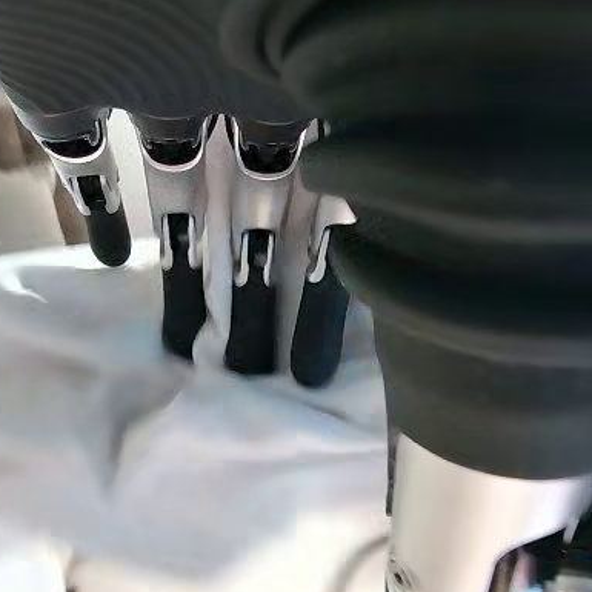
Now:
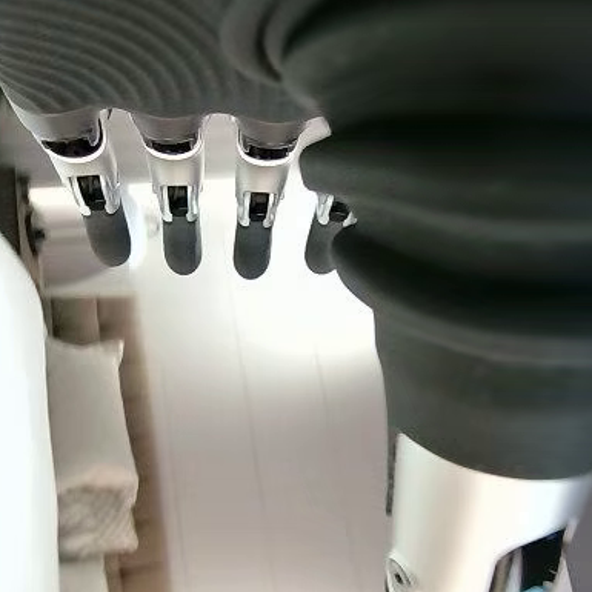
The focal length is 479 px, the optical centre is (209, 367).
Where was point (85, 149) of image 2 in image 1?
on the gripper
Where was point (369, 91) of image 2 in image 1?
on the gripper
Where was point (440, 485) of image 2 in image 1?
on the gripper
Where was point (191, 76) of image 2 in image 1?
on the gripper
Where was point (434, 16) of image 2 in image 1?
on the gripper
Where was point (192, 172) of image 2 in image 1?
moved
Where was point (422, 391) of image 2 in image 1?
on the gripper
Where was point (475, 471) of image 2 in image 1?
on the gripper
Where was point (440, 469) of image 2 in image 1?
on the gripper
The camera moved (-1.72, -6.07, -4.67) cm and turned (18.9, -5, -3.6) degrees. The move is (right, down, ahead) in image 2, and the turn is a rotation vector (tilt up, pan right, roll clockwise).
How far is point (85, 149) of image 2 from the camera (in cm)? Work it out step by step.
Match in image 1: it moves with the camera, so can't triangulate
Estimated depth ≈ 13.0 cm
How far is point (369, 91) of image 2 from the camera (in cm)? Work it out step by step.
Match in image 1: it moves with the camera, so can't triangulate
Estimated depth ≈ 5.5 cm
